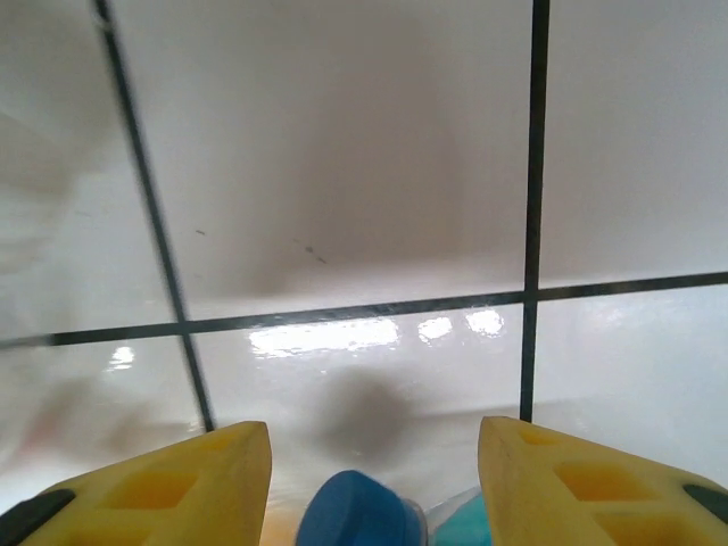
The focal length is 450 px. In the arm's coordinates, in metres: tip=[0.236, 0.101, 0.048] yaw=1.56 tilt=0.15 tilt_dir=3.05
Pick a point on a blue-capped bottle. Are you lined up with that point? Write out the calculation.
Blue-capped bottle: pixel (348, 511)
Going straight down, the gripper lands at: (370, 351)
Gap right in the picture ≈ -0.007 m
Gap up in the picture ≈ -0.026 m
Picture right, in the arm's axes = (cos(yaw), sin(yaw)) = (cos(1.56), sin(1.56)) = (0.011, 1.000)
Picture up, in the arm's axes = (-sin(yaw), cos(yaw)) = (-1.000, 0.011)
Move = gap right × picture right + gap up × picture up = -0.007 × (0.011, 1.000) + (-0.026) × (-1.000, 0.011) = (0.026, -0.007) m
New position = tip + move = (0.236, 0.101) + (0.026, -0.007) = (0.262, 0.094) m
Distance to move = √(0.026² + (-0.007)²) = 0.027 m
Lined up (within 0.02 m)? 0.027 ≥ 0.02, so no
